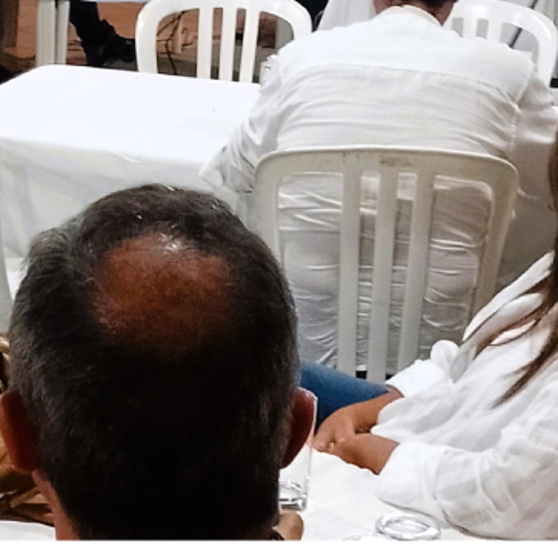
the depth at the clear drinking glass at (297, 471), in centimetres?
I'd say 303.6cm.
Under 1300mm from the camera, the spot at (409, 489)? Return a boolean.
false
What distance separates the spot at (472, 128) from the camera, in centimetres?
Somewhere near 395.0cm.
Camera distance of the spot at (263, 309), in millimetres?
Maybe 2418mm.
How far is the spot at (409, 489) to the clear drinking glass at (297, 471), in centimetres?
The distance is about 14.4cm.
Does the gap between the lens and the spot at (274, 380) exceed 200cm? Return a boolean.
true
